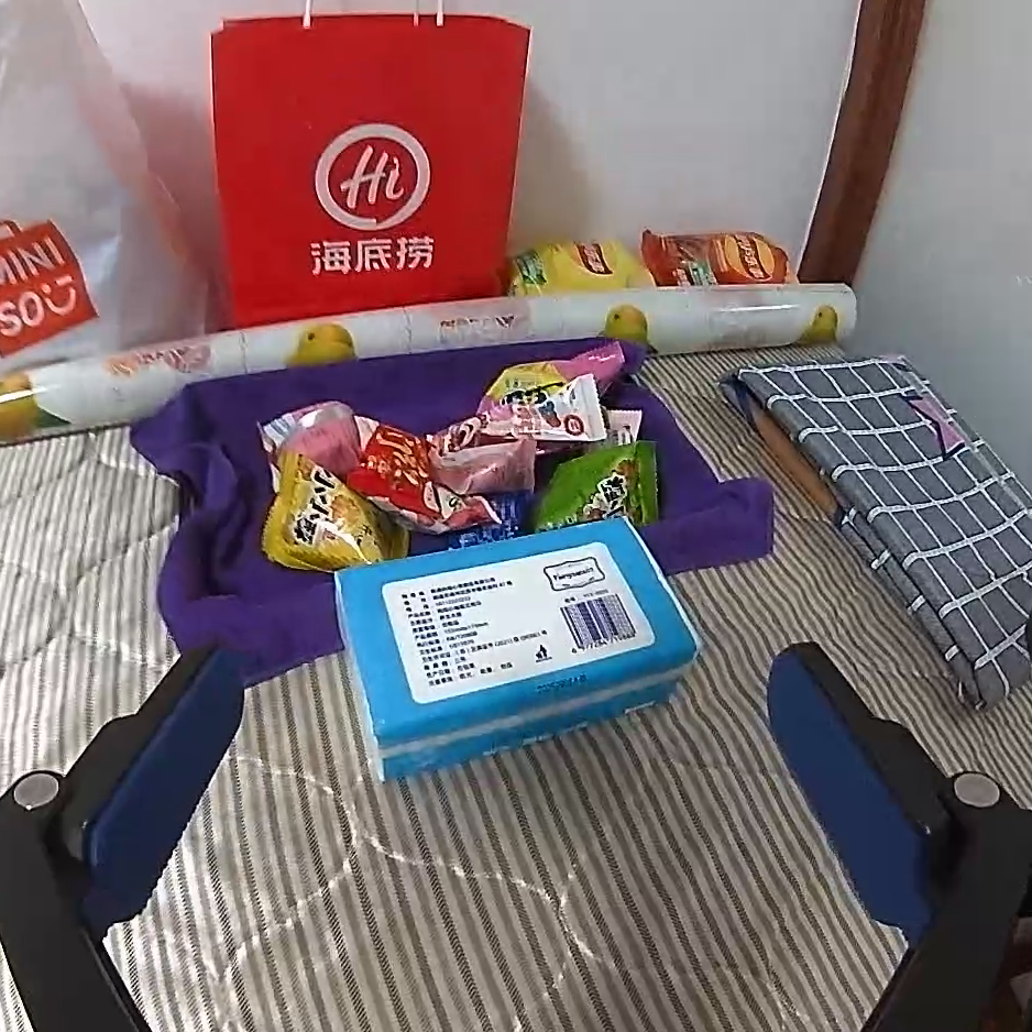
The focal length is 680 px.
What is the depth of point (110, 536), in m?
0.378
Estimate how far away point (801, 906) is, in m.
0.251
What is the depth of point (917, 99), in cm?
60.7
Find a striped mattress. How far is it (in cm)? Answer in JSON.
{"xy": [518, 907], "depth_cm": 25.1}
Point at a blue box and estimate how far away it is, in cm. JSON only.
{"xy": [518, 643], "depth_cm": 29.3}
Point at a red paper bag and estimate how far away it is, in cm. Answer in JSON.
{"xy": [370, 169], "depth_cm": 45.4}
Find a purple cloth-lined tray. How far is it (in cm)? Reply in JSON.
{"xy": [210, 566], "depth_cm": 35.3}
